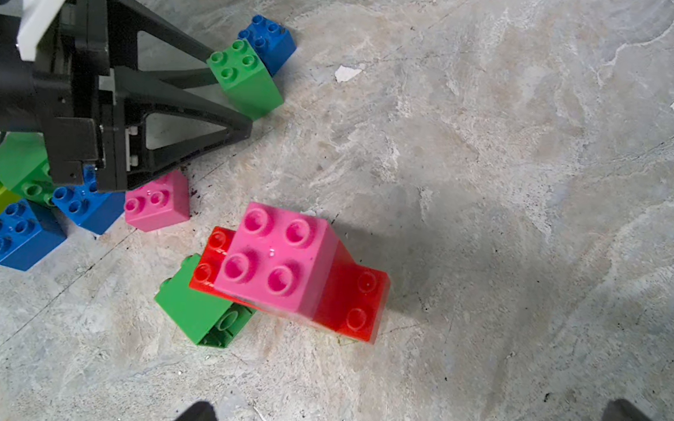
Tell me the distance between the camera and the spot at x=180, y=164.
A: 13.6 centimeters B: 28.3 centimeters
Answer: B
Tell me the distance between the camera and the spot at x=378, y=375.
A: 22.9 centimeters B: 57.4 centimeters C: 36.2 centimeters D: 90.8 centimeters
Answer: A
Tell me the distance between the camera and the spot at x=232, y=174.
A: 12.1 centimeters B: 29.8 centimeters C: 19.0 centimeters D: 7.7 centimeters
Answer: B
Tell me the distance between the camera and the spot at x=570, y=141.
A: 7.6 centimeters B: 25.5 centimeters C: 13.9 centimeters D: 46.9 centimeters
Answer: B
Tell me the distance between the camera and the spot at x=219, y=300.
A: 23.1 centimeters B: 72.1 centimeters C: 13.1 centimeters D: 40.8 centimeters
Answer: A
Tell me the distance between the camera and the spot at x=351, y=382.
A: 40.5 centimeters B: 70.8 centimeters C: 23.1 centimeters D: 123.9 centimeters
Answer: C
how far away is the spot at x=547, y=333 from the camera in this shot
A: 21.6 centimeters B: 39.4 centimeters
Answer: A
